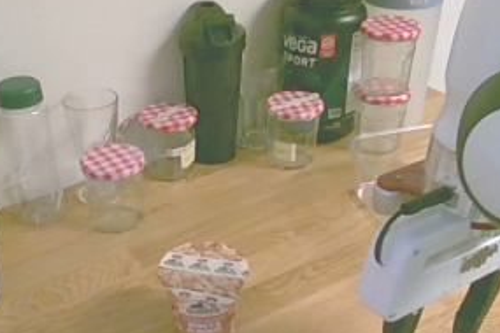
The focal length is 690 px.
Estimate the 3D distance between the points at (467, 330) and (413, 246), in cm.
19.4
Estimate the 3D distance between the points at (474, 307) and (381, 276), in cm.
16.6
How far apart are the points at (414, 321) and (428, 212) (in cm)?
10.2
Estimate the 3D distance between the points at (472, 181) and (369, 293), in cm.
15.8
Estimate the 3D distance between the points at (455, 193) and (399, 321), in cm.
12.2
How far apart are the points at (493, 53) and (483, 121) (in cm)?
9.7
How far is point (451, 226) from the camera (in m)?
0.509
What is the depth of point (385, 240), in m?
0.498
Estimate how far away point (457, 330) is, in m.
0.653
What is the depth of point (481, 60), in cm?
45.1
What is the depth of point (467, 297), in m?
0.630
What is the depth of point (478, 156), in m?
0.380
